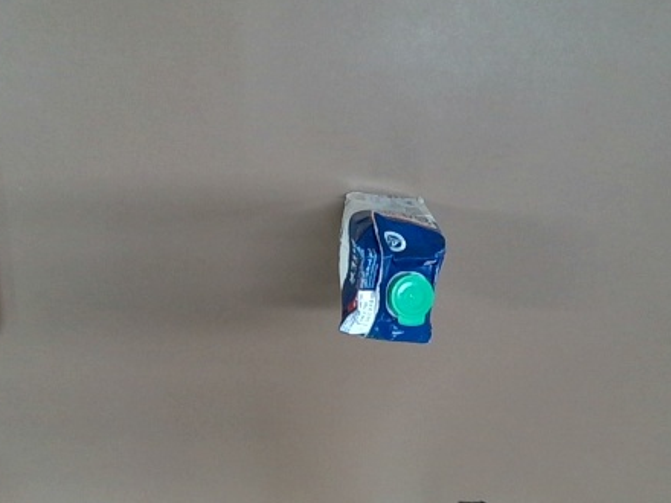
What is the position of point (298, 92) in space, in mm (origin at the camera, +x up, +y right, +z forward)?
(148, -35, 566)

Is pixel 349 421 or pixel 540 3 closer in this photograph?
pixel 540 3

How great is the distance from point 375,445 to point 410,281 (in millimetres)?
321

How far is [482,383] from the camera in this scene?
24.87 inches

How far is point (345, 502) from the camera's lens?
670 mm

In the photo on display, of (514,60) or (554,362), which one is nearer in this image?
(514,60)

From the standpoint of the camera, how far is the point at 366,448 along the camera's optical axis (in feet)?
2.144

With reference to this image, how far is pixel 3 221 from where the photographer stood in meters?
0.599

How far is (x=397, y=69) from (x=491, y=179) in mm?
138

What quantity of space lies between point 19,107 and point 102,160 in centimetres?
9.2

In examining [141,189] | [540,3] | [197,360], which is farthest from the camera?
[197,360]

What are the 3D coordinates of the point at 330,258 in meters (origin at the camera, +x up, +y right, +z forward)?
(-0.008, -0.006, 0.602)

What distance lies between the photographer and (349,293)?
0.422m

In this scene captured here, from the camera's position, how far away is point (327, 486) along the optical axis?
66.6cm

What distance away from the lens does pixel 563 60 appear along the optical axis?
55.5 cm

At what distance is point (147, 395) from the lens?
64.3 cm

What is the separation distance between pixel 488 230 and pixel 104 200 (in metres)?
0.385
